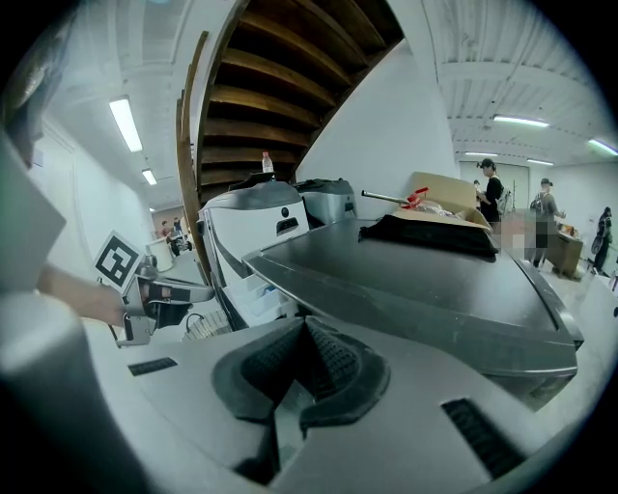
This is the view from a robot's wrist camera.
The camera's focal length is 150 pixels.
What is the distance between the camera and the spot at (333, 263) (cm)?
Roughly 26.6 cm.

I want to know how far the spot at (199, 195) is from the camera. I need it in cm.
The depth is 129.2 cm.

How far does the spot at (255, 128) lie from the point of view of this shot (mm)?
Roughly 1076 mm from the viewpoint.

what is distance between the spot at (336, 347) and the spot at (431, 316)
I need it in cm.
Around 11.7 cm.

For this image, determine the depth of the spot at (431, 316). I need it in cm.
It's 11.4 cm away.

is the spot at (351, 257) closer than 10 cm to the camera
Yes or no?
No

